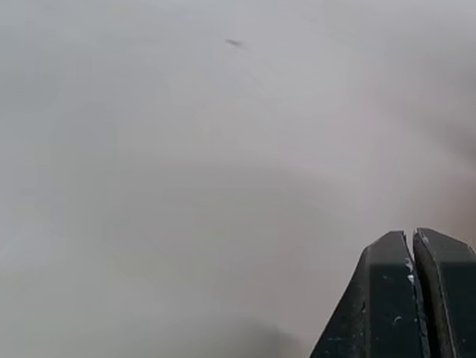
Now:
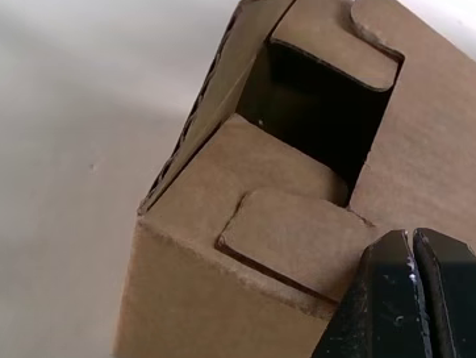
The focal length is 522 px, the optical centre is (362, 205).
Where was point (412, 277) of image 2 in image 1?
on the gripper
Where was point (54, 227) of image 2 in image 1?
hidden
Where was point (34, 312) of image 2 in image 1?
out of view
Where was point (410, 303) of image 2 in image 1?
on the gripper
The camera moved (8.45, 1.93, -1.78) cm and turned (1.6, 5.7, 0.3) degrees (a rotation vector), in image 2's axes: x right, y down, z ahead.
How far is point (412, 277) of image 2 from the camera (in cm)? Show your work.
In image 1: it moves with the camera, so can't triangulate
Estimated depth ≈ 7.6 cm
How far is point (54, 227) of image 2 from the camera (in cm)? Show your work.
In image 1: hidden, so can't triangulate
Estimated depth ≈ 13.6 cm
